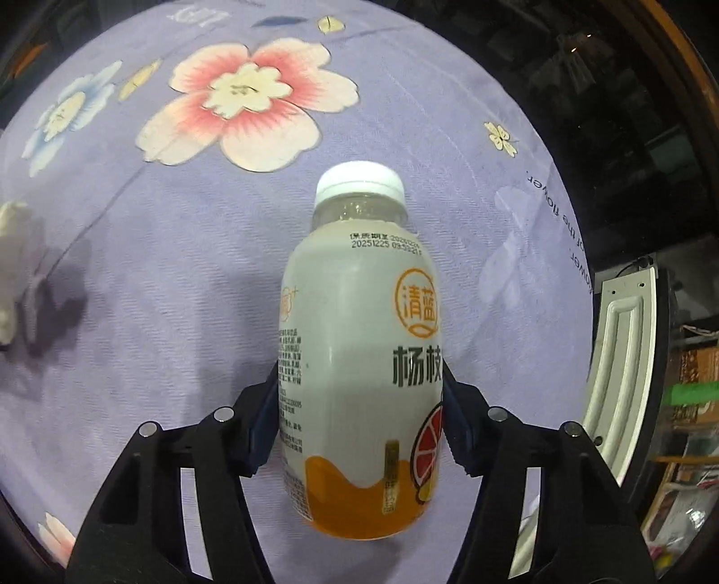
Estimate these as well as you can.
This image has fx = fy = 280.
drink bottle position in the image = column 360, row 351
